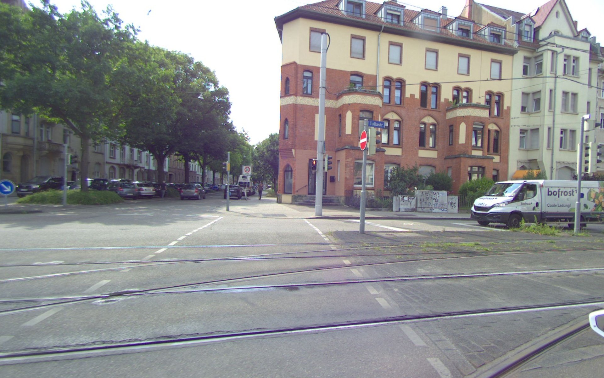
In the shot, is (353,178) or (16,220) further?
(353,178)

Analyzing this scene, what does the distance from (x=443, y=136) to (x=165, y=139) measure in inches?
1040

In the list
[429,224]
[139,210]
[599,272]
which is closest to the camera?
[599,272]

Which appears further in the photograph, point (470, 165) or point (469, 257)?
point (470, 165)

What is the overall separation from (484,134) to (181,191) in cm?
2775

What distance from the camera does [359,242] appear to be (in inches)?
316

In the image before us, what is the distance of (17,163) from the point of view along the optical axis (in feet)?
105

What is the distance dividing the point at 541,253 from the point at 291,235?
6.23m

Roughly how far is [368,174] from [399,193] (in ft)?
17.1

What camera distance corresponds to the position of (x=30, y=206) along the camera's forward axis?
1608 cm

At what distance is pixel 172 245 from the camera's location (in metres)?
7.20

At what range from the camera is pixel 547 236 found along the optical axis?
9.84 metres

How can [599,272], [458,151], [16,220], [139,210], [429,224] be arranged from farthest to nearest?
1. [458,151]
2. [139,210]
3. [429,224]
4. [16,220]
5. [599,272]

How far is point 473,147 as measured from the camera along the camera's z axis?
2685 centimetres

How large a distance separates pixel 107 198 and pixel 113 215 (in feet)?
34.4

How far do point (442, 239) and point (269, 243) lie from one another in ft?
16.4

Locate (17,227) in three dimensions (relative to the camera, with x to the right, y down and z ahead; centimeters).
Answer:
(-801, 97, 864)

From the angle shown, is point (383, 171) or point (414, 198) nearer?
point (414, 198)

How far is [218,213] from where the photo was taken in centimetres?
1579

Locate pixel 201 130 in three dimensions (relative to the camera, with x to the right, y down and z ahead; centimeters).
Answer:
(-1111, -634, 3346)

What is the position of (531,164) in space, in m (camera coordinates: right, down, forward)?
(22.62, -2.58, 30.80)

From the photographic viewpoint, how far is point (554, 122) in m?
29.7

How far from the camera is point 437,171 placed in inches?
1056
